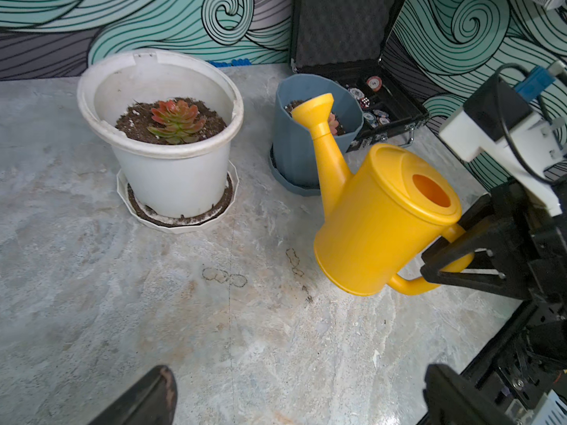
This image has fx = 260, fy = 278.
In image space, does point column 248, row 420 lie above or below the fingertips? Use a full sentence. In the photo, point column 248, row 420 is below the fingertips.
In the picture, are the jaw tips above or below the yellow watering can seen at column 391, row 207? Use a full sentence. In the picture, the jaw tips are below the yellow watering can seen at column 391, row 207.
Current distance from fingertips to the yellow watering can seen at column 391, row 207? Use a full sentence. The gap from the gripper tips to the yellow watering can seen at column 391, row 207 is around 149 millimeters.
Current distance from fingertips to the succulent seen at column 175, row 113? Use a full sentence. The gap from the gripper tips to the succulent seen at column 175, row 113 is around 325 millimeters.
